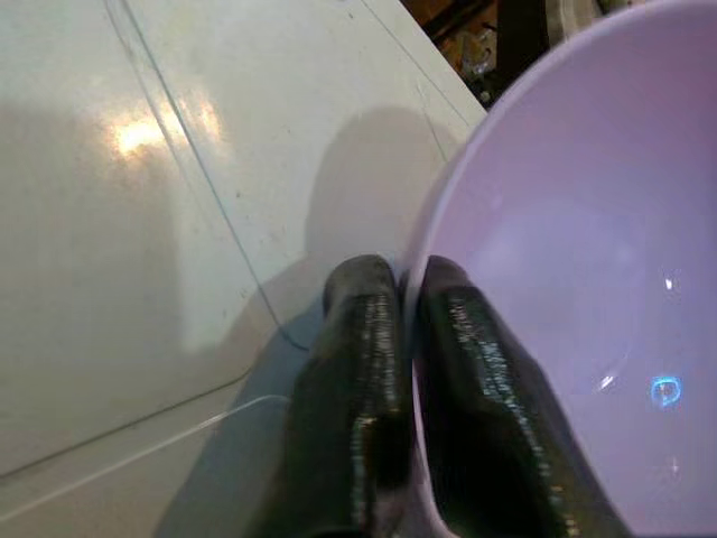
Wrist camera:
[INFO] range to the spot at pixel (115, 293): 0.085 meters
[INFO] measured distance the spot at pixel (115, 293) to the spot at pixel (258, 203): 0.041 meters
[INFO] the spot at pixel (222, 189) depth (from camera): 0.108 meters
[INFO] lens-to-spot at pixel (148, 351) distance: 0.085 meters
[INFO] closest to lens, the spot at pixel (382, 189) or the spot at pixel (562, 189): The spot at pixel (562, 189)
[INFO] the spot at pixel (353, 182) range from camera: 0.141 meters
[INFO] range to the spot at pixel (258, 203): 0.114 meters
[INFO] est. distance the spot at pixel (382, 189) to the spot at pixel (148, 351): 0.089 meters
